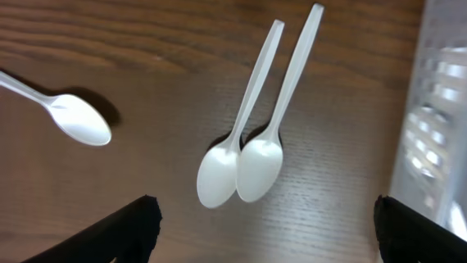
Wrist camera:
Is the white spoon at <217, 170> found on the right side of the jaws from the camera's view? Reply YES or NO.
NO
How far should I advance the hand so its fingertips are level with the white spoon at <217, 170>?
I'd say 115 mm.
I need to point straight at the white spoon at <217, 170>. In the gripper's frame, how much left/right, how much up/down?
It's 39 mm left and 71 mm down.
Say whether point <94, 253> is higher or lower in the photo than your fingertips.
Point <94, 253> is lower in the photo.
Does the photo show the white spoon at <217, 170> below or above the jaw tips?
The white spoon at <217, 170> appears above the jaw tips in the photo.
